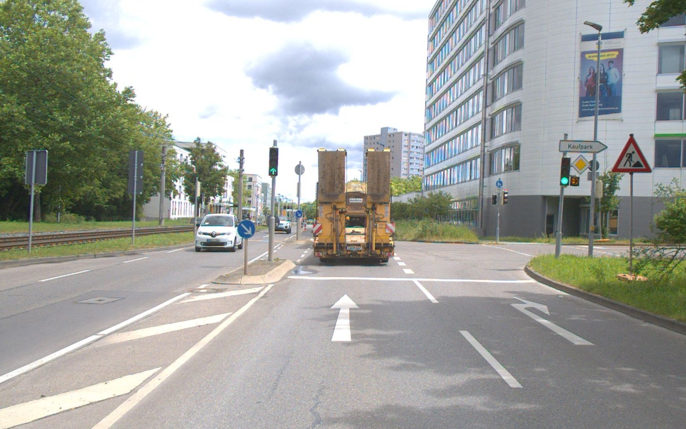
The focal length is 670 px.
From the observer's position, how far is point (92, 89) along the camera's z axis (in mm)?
50988

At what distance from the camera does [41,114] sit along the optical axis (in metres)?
49.9

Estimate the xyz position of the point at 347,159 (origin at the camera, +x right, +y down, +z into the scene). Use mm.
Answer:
(137, -1599, 20437)

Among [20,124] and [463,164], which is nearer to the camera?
[20,124]

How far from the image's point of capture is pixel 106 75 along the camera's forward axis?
2260 inches

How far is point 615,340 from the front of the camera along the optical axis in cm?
853

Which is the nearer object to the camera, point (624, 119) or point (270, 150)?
point (270, 150)

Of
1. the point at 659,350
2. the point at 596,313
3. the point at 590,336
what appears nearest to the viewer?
the point at 659,350

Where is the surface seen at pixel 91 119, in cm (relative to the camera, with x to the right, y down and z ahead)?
(-1906, -689, 5152)

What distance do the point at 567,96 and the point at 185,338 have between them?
48599 mm

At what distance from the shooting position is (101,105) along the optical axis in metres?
52.3

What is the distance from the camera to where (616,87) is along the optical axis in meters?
49.0

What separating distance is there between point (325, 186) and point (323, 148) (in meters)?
1.11

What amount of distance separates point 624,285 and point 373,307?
4932 millimetres

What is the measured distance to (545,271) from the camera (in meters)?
17.2

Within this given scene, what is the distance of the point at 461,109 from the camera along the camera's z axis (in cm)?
7713

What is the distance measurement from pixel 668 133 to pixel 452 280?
3833 cm

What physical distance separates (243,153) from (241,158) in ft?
1.97

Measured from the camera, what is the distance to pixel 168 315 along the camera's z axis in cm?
1042

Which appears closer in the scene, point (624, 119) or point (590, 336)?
point (590, 336)

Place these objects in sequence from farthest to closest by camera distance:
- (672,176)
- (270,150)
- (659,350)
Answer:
(672,176)
(270,150)
(659,350)

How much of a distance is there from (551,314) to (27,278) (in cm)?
1186

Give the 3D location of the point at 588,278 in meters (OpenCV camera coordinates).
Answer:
(5.36, 1.33, 14.40)
